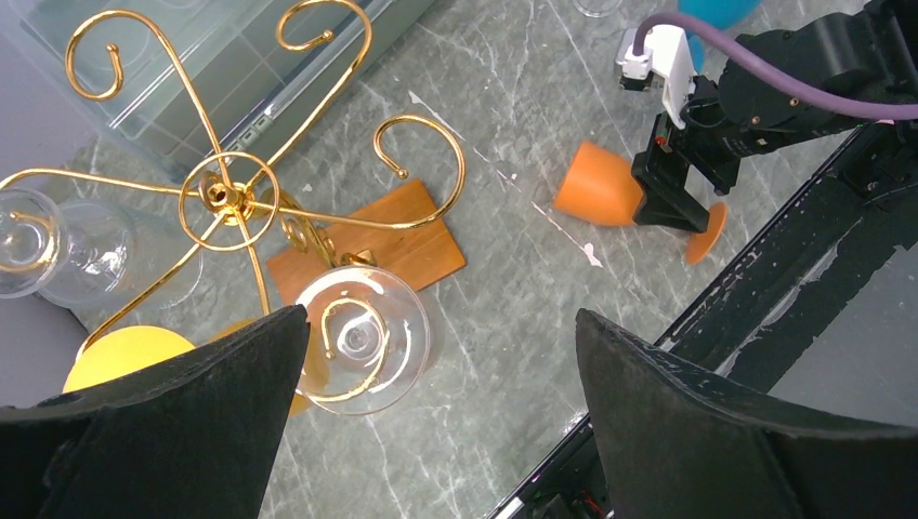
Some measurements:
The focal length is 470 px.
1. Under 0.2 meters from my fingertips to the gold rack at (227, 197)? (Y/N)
Y.
